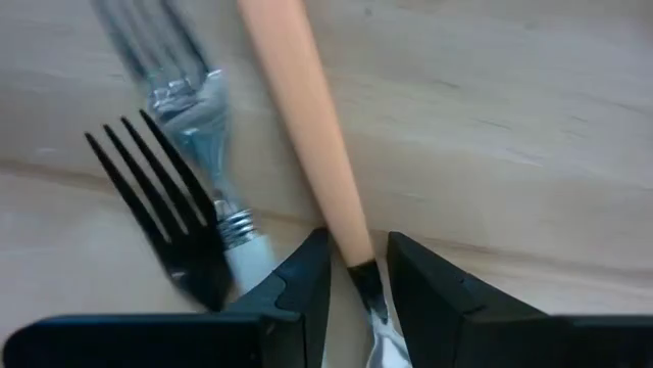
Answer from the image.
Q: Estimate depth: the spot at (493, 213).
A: 10.9cm
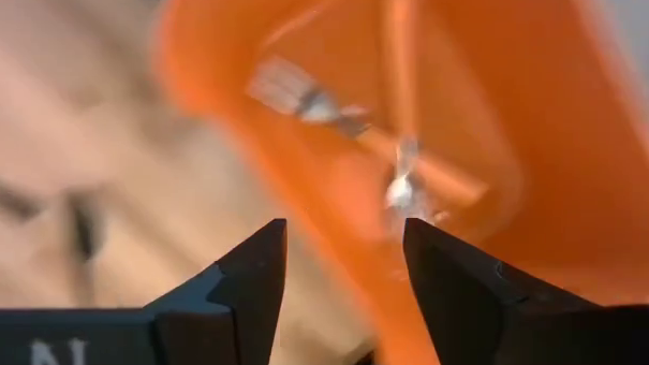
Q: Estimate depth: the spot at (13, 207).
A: 29.3cm
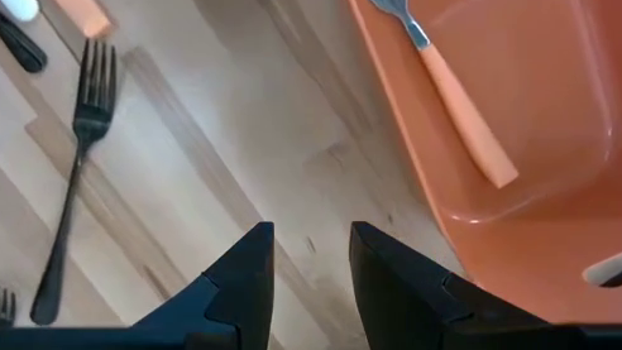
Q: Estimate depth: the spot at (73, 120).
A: 26.9cm
